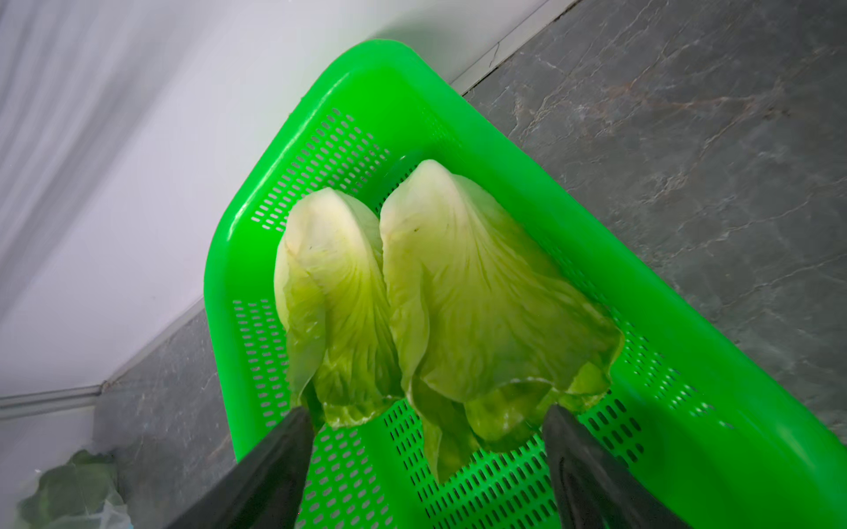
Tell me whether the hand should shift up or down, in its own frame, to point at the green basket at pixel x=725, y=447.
It's down.
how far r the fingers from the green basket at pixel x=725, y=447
The gap is 5.3 inches.
